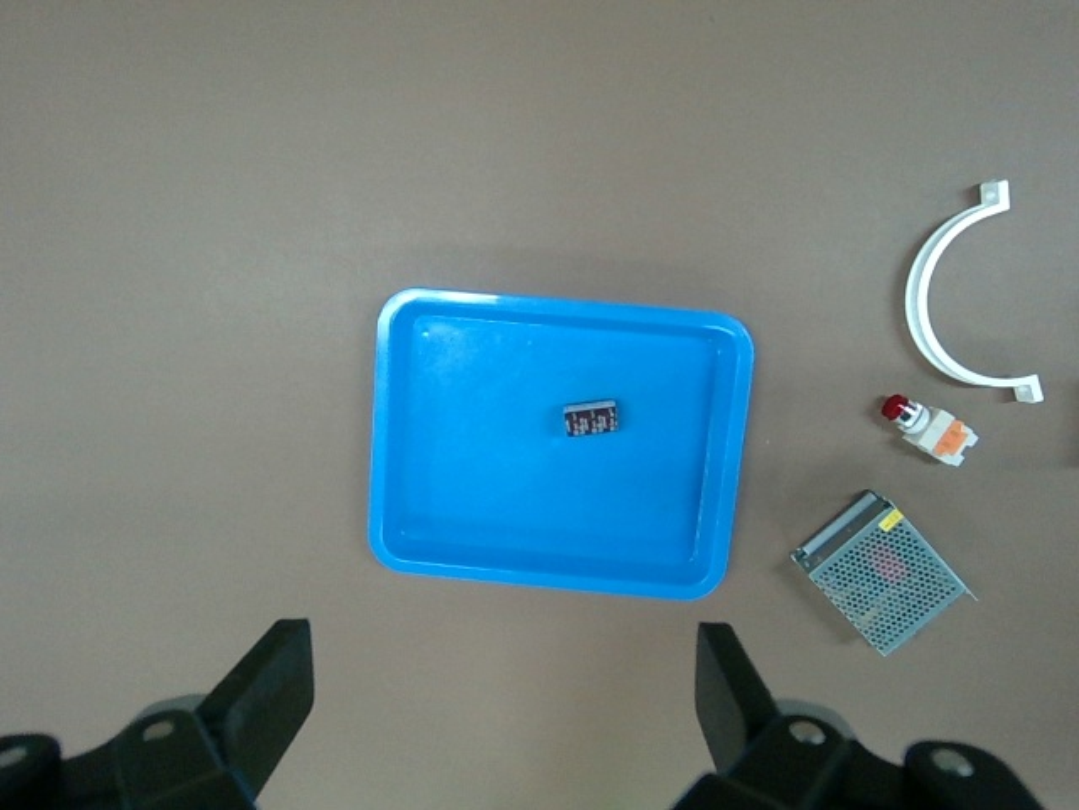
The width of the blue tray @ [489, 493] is 33 centimeters.
